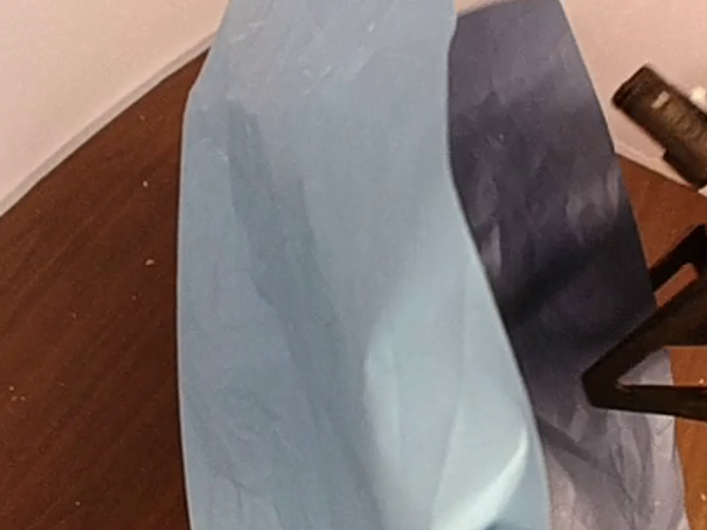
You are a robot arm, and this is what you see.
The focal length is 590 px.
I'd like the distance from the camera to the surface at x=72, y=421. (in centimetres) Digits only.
33.9
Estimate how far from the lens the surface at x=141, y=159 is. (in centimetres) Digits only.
48.8
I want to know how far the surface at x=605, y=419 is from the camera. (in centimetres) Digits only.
27.7
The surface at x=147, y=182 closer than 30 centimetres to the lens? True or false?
False.
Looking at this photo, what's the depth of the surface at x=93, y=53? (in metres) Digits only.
0.508
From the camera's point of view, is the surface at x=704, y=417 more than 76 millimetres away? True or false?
True.
